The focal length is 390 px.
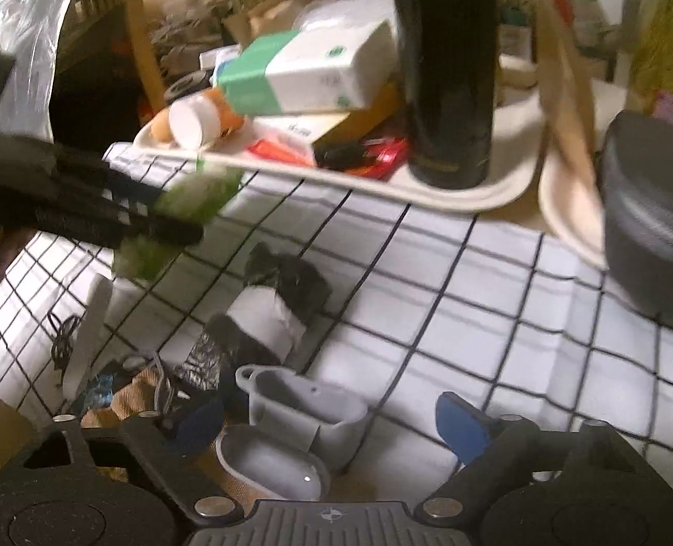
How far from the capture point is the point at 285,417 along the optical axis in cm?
15.3

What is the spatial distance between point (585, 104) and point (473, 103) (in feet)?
0.264

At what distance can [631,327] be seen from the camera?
0.175 m

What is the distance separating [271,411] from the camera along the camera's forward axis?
0.512 feet

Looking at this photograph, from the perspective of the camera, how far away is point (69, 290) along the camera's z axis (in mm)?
283

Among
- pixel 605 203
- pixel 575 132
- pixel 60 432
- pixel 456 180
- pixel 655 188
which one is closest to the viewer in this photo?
pixel 60 432

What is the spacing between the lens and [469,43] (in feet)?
0.617

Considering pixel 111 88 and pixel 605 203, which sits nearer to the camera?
pixel 605 203

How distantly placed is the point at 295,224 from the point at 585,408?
0.717ft

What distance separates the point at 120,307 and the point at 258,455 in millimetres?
174

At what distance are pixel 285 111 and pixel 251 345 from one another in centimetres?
21.1

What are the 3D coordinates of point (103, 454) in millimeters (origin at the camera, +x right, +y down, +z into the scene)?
(-53, 40, 70)

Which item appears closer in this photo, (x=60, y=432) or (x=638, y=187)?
(x=60, y=432)

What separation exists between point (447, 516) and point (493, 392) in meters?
0.137

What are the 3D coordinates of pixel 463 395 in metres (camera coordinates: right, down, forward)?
(0.063, 0.059, 0.177)

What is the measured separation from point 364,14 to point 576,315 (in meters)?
0.326

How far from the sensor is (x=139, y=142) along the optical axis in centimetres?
40.4

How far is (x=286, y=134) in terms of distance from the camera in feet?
1.000

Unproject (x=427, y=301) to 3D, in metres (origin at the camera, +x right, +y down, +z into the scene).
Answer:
(0.051, 0.016, 0.216)

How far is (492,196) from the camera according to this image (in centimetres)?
24.3

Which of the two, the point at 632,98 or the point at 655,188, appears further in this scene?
the point at 632,98

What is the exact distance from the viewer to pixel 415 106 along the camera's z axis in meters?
0.242

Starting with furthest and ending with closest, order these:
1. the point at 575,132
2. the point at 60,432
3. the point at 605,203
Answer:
the point at 575,132, the point at 605,203, the point at 60,432
